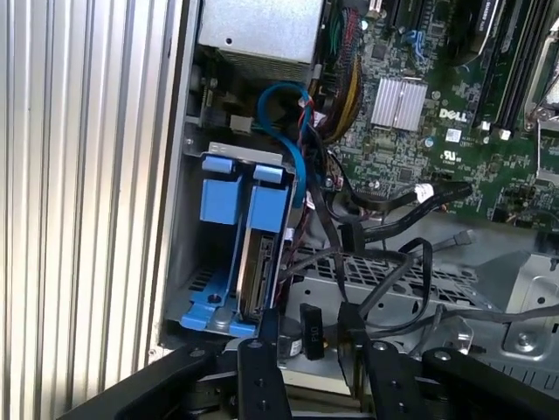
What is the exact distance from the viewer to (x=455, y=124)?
32.2 centimetres

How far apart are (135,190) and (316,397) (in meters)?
0.28

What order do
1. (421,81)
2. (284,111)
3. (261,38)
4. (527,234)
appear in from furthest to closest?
1. (527,234)
2. (421,81)
3. (284,111)
4. (261,38)

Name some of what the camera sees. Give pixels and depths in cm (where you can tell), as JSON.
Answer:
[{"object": "black cable connector", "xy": [310, 331]}, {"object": "disk", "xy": [259, 267], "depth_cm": 22.3}]

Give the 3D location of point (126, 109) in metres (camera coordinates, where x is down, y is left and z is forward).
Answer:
(-0.108, 0.160, 0.356)

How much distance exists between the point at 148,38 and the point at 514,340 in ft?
1.42

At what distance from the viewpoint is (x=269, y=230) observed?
8.38 inches

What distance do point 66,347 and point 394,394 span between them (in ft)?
1.48

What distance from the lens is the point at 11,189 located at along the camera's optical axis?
378 millimetres

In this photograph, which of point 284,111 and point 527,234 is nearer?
point 284,111

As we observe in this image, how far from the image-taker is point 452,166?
33.1 centimetres

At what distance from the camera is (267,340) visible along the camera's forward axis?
0.12 m

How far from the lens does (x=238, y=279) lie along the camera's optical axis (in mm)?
229

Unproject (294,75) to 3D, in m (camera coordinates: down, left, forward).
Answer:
(-0.088, -0.009, 0.220)

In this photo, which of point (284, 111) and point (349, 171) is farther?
point (349, 171)

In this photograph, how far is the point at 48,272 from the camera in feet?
1.29

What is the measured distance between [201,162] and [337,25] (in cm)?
16.1

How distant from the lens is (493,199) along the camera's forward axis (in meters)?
0.34
